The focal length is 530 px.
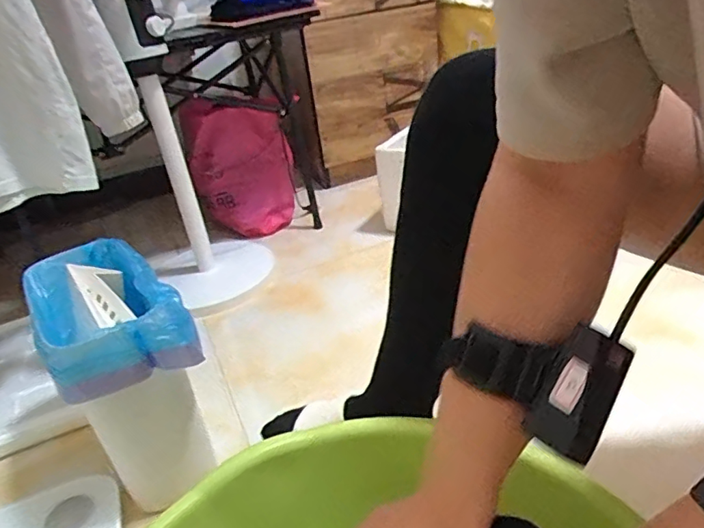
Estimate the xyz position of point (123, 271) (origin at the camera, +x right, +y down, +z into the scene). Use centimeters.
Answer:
(-30.1, 0.9, 70.1)

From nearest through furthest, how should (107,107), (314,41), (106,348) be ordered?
1. (106,348)
2. (107,107)
3. (314,41)

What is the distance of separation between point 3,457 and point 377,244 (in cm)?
75.7

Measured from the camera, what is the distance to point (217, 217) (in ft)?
4.409

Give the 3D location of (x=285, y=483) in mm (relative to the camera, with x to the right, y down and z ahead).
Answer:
(-64, 210, 510)

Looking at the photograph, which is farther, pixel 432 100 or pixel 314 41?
pixel 314 41

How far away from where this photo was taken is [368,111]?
59.63 inches

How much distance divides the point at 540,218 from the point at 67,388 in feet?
1.582

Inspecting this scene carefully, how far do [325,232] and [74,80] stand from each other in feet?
2.139

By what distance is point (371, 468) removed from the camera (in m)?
0.534

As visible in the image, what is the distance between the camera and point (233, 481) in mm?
485

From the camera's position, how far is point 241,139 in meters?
1.177

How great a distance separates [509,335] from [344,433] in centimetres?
26.9

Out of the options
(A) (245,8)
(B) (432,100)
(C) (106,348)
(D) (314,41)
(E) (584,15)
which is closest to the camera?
(E) (584,15)

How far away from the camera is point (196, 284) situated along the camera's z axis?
113.0 cm

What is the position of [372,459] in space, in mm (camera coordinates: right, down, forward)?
(21, 196, 533)

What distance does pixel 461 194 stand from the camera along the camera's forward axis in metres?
0.527

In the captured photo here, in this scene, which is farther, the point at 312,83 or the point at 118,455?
the point at 312,83

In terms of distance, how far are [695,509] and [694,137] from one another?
25.2 cm

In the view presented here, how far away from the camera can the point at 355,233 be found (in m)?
1.233

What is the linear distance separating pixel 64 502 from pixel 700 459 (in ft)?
2.614

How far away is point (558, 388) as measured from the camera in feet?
0.923
